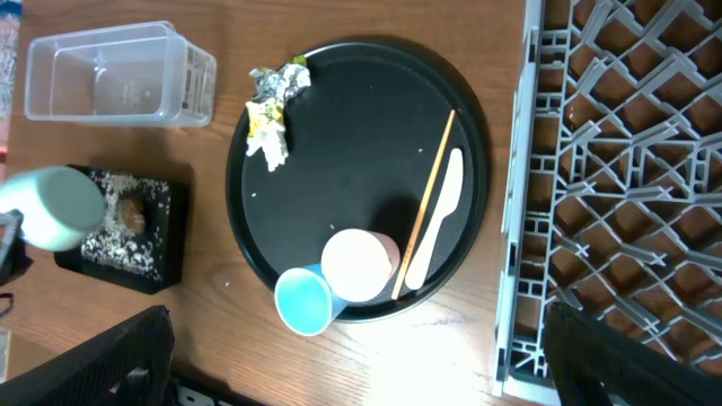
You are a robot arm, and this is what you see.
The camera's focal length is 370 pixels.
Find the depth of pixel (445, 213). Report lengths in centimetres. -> 43.4 centimetres from the camera.
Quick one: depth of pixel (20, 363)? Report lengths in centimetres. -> It's about 74.5 centimetres away.
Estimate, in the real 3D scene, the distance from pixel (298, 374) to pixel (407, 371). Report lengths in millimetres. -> My estimate is 160 millimetres.
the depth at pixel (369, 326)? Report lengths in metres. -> About 0.477 metres.
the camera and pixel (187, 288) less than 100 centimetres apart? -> Yep
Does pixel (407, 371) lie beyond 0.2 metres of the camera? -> Yep
